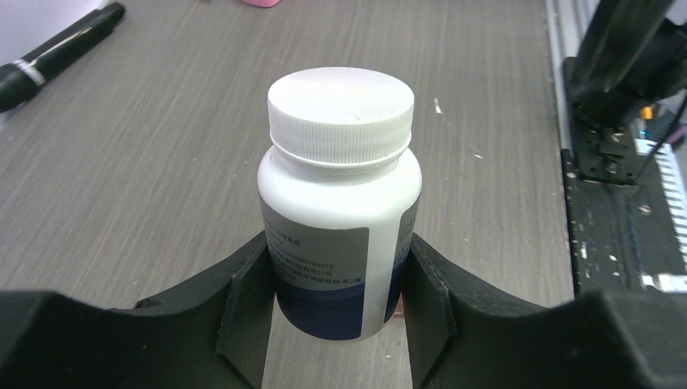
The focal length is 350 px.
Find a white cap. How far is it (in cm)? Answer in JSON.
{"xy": [339, 109], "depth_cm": 8.6}
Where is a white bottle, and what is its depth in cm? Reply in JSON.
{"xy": [339, 176], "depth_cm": 8.9}
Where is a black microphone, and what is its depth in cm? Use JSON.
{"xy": [29, 72], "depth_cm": 46.0}
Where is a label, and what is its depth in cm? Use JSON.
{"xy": [318, 255], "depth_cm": 9.9}
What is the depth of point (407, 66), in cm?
49.8
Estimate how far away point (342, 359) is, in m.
0.320
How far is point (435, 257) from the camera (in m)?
0.108
